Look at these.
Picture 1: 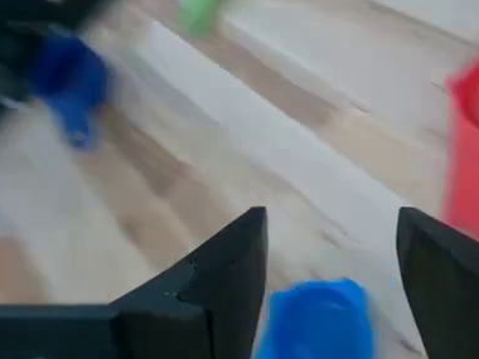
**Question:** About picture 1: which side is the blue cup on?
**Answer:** right

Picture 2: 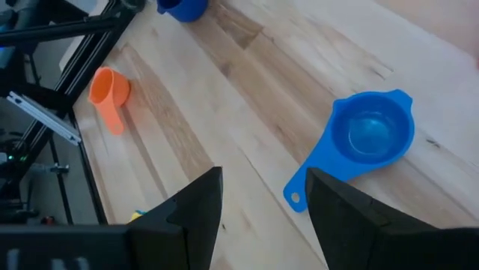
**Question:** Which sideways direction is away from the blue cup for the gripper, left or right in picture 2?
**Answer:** left

